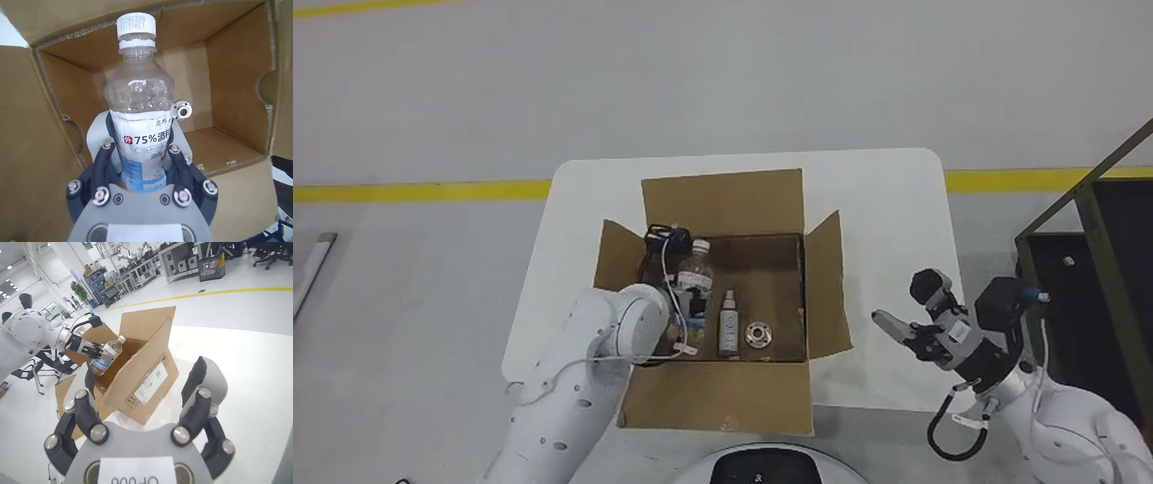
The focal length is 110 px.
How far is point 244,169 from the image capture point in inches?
7.16

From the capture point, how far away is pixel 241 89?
19.2 centimetres

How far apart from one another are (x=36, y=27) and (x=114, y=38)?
0.09 meters

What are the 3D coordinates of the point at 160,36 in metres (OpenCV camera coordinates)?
(0.031, -0.144, 0.178)

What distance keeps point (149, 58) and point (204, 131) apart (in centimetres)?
27.7

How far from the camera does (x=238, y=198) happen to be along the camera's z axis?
18.7cm

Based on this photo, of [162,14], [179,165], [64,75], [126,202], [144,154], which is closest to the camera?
[126,202]

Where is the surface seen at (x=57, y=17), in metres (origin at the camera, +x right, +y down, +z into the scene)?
(-0.088, -0.108, 0.101)

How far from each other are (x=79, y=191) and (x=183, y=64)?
0.994ft

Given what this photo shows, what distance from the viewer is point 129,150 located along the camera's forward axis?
102mm

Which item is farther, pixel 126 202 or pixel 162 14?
pixel 162 14

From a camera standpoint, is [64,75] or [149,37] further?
[64,75]

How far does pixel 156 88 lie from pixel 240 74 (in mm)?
205

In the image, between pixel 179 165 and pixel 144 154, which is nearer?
pixel 179 165

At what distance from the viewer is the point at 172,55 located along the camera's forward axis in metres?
0.26

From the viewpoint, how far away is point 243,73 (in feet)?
0.59

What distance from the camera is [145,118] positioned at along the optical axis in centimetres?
8.7

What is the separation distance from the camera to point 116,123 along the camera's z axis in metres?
0.10

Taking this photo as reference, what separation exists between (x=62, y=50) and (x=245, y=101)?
30.6 centimetres

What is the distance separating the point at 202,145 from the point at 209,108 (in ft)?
0.36

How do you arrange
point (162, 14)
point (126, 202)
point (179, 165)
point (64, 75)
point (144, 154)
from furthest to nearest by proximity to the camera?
point (64, 75)
point (162, 14)
point (144, 154)
point (179, 165)
point (126, 202)

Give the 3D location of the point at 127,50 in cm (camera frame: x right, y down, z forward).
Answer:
(-1.1, -5.5, 8.3)

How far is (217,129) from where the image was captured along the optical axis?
292mm
